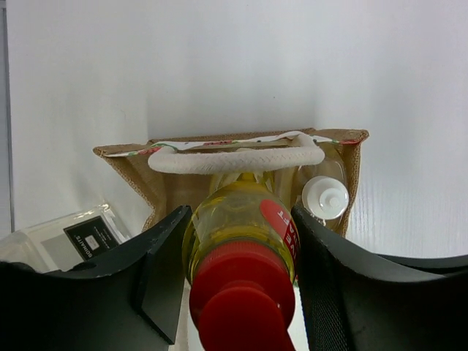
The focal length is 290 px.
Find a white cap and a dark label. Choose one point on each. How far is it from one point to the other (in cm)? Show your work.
White cap: pixel (325, 197), depth ≈ 19.7 cm
Dark label: pixel (92, 238), depth ≈ 30.4 cm
Gap across the image ≈ 22.3 cm
Depth gap = 30.4 - 19.7 = 10.7 cm
Straight-line distance = √(gap across the image² + depth gap²) = √(22.3² + 10.7²) = 24.7 cm
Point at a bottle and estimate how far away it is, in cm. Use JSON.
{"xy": [234, 212], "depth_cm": 10.8}
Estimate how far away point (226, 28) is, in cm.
37.5
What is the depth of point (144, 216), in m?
0.389
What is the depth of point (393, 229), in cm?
38.4
